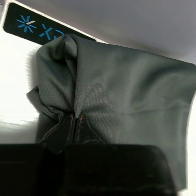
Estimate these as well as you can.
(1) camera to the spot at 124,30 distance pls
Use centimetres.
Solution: Approximately 20.6 centimetres
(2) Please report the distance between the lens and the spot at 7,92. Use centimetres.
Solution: Approximately 14.5 centimetres
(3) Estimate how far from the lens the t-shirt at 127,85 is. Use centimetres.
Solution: Approximately 18.8 centimetres
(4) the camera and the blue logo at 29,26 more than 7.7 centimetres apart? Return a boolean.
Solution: True
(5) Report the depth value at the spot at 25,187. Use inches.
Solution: Approximately 1.2 inches
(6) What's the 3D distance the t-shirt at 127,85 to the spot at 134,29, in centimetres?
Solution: Approximately 7.4 centimetres
